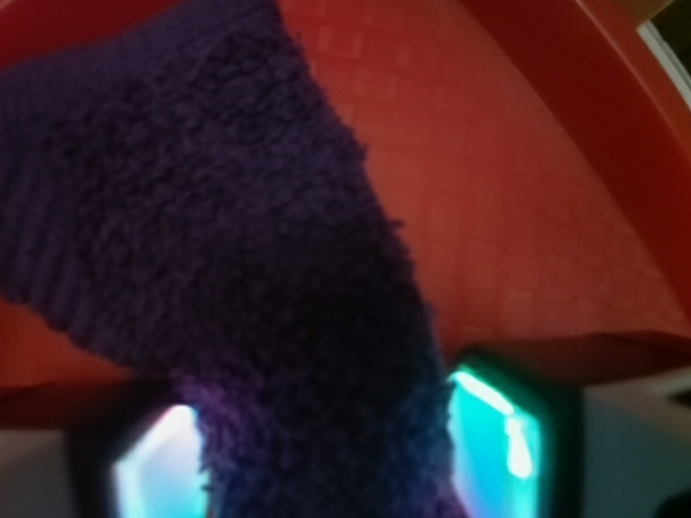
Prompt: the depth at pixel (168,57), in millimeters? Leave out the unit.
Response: 55

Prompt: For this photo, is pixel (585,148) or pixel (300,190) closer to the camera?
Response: pixel (300,190)

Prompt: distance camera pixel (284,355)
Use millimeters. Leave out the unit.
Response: 46

